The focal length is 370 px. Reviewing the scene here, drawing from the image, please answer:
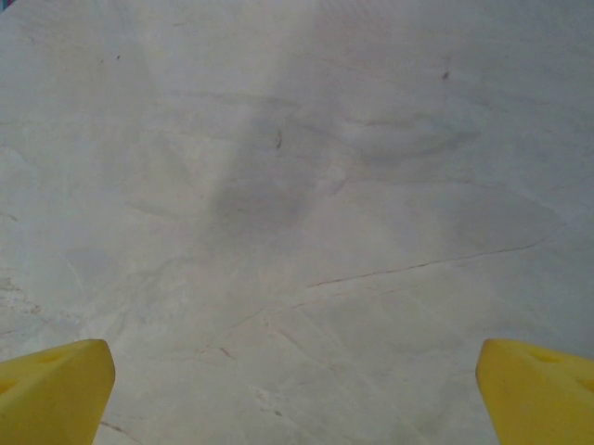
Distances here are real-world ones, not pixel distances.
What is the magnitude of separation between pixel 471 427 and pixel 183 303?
0.109 meters

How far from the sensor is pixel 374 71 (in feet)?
0.734

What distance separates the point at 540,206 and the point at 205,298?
0.509ft

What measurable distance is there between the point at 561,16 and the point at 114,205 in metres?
0.322

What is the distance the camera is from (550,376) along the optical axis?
0.228 feet

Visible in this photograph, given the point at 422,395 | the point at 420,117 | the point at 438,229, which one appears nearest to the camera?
the point at 422,395

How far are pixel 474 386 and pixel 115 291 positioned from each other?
0.138m

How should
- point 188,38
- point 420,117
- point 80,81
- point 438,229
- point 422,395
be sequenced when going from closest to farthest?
1. point 422,395
2. point 438,229
3. point 420,117
4. point 80,81
5. point 188,38

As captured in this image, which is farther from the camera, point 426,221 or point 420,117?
point 420,117

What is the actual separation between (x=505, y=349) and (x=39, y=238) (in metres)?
0.178

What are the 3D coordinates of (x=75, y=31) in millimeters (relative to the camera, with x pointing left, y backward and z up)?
(151, -252, 135)

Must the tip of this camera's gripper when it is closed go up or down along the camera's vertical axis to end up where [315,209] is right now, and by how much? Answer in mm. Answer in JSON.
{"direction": "up", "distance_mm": 42}

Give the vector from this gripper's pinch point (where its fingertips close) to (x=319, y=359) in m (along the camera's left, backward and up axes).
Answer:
(-0.009, -0.037, -0.013)

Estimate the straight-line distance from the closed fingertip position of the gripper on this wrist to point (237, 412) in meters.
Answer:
0.043

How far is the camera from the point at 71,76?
223 mm

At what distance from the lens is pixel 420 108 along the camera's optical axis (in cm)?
20.5

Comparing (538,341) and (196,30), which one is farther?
(196,30)

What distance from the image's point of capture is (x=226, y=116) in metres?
0.201

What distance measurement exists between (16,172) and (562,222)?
260 mm

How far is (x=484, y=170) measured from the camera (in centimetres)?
17.9

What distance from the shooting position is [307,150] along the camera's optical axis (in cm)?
18.7

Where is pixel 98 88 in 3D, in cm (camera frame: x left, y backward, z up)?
(11.5, -21.6, 8.1)

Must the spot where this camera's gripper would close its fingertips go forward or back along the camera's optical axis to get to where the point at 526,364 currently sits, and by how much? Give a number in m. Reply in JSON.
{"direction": "back", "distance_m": 0.017}

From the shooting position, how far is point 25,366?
7.5cm

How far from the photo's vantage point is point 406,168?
0.590ft

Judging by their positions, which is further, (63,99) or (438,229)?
(63,99)

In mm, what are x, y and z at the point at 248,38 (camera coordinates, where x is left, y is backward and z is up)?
(29, -245, 126)
